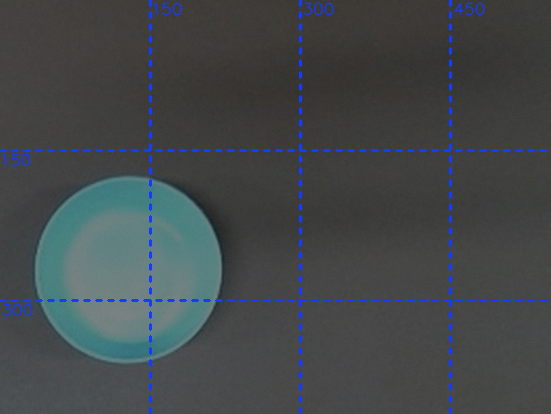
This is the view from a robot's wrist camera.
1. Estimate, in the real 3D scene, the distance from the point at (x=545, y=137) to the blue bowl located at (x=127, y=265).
About 32.5 cm.
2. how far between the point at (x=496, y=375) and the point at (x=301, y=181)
About 19.1 cm.
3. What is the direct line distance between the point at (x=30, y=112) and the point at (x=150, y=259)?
About 13.9 cm.
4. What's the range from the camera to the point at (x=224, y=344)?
About 56.0 cm.
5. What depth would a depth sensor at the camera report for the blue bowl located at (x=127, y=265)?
About 55.5 cm.
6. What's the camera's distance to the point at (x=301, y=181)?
About 58.9 cm.
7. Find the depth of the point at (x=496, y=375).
About 58.7 cm.
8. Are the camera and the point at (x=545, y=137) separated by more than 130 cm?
No.
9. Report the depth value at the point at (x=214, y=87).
About 59.1 cm.
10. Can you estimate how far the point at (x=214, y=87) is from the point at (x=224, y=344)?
About 18.6 cm.
